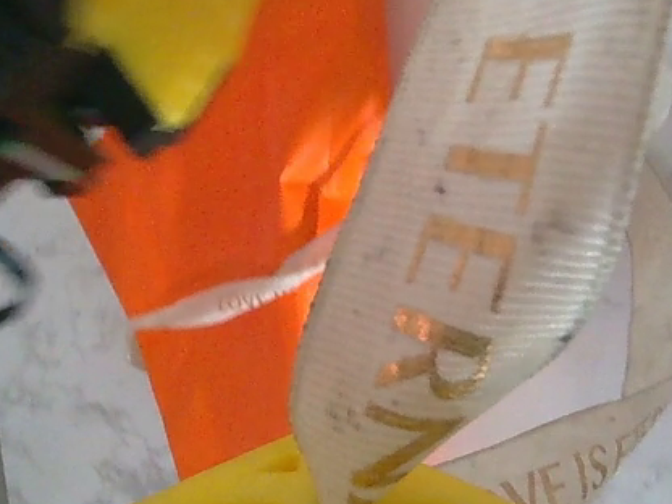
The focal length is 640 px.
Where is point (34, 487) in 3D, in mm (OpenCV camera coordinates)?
(-316, 247, 668)

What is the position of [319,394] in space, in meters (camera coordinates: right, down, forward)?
(-0.002, 0.015, 0.066)

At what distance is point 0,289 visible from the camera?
709 mm

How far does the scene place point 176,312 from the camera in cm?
38.7

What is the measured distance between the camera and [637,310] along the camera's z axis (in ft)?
0.96

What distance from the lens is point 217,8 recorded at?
0.21 m

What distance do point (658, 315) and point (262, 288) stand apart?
187 millimetres

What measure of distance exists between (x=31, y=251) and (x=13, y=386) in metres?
0.16

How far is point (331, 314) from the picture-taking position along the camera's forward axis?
0.216 ft

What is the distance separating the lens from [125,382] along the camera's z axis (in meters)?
0.56

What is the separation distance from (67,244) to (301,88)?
377 mm

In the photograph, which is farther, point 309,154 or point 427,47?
point 309,154

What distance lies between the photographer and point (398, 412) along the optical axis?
0.06 meters

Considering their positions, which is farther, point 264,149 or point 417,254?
point 264,149

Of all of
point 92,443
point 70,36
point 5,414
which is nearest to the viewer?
point 70,36

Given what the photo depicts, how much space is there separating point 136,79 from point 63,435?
523mm

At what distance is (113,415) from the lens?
1.864ft

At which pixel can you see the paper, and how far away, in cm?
(275, 155), 33.2 cm

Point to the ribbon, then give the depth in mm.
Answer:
[533,121], 56 mm
